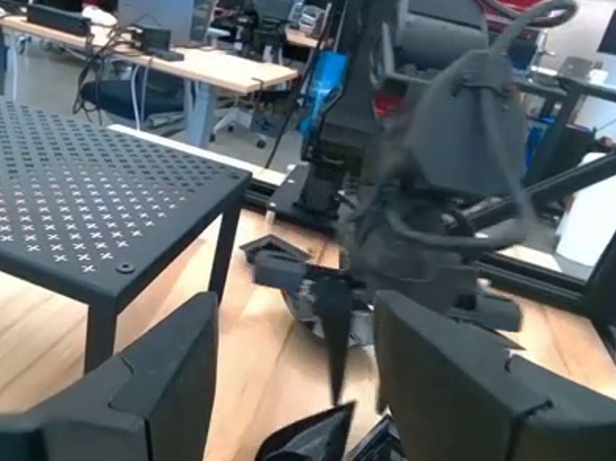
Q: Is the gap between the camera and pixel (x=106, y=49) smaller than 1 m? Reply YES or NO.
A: NO.
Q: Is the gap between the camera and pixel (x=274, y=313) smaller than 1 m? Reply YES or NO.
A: YES.
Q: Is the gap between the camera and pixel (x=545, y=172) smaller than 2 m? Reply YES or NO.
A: NO.
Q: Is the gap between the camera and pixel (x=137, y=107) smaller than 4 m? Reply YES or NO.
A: YES.
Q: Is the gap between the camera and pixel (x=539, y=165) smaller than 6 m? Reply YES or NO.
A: YES.
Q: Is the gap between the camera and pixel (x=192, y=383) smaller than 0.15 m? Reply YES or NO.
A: YES.
